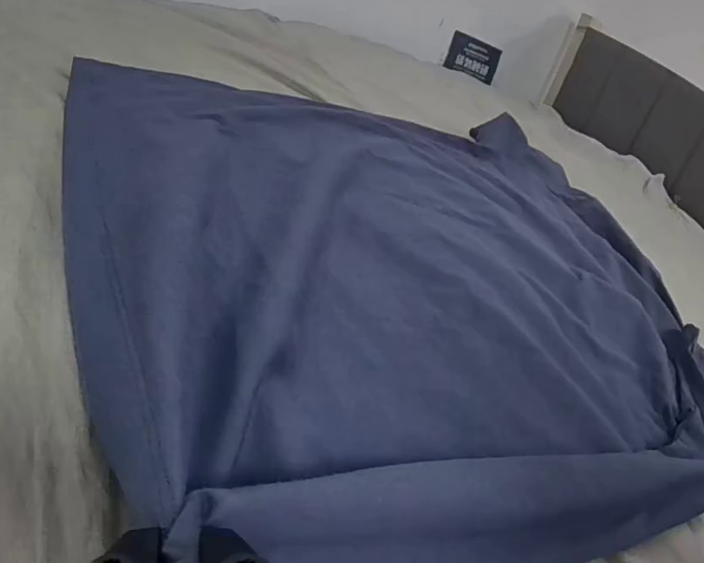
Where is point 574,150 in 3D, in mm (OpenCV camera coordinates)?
(474, -263, 970)

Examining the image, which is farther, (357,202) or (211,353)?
(357,202)

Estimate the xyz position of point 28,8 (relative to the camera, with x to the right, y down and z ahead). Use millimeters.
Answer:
(-398, -390, 503)

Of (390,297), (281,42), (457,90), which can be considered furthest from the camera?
(457,90)

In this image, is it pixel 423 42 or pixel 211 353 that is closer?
pixel 211 353

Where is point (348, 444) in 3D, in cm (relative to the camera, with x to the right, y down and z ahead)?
(0.1, 5.7, 17.2)

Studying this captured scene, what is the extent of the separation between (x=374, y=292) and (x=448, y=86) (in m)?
0.858

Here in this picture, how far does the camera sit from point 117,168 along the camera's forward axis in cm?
24.5

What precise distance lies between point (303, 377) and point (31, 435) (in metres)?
0.102

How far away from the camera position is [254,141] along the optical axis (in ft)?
1.018

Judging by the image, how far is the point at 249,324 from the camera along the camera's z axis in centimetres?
19.2

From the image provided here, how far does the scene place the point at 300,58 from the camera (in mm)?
653

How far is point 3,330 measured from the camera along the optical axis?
0.153 metres

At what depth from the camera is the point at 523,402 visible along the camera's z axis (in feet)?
0.759

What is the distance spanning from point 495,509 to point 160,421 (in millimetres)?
122

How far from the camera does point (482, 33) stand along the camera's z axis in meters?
1.264

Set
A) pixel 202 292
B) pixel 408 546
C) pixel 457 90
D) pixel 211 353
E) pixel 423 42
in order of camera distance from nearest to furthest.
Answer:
pixel 408 546 → pixel 211 353 → pixel 202 292 → pixel 457 90 → pixel 423 42

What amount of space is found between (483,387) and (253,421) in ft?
0.385

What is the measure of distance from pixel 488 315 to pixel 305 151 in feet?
0.503

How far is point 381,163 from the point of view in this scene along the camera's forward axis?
35.1cm

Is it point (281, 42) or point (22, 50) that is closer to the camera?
point (22, 50)

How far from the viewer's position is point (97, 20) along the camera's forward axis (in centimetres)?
51.9

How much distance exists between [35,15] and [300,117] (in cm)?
42.4
